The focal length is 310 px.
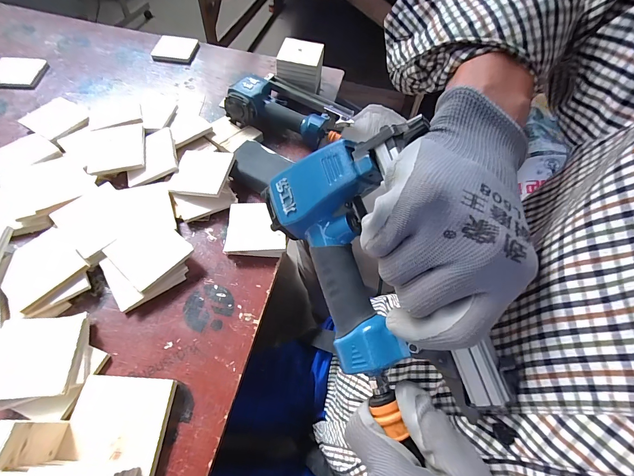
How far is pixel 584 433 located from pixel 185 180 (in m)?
0.54

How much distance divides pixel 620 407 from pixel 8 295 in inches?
23.36

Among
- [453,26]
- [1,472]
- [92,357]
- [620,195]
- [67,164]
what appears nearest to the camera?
[620,195]

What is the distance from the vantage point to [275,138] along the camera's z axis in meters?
0.62

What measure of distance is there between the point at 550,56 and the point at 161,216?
1.643 ft

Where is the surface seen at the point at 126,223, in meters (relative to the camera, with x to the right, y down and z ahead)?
(-0.289, -0.021, 0.473)

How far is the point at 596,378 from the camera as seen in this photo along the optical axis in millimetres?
153

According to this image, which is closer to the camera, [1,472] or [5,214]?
[1,472]

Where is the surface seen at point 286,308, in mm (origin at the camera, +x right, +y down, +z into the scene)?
(-95, 223, 983)

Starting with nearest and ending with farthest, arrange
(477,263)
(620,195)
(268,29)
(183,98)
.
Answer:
(477,263), (620,195), (183,98), (268,29)

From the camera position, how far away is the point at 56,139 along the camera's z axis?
550 mm

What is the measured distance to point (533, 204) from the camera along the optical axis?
25.7cm

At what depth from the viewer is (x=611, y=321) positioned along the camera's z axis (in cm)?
15.3

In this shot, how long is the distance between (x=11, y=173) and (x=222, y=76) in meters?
0.43

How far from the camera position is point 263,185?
53.2 centimetres

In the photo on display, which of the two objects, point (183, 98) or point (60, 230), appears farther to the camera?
point (183, 98)

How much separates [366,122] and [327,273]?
23.93 inches

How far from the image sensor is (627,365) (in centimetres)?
14.5

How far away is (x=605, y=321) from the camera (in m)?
0.15

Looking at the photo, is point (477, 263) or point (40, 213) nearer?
point (477, 263)

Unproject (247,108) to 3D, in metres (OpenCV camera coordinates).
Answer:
(-0.130, -0.242, 0.584)

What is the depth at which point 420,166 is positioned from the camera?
17.2cm

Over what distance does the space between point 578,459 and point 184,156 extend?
0.58 metres
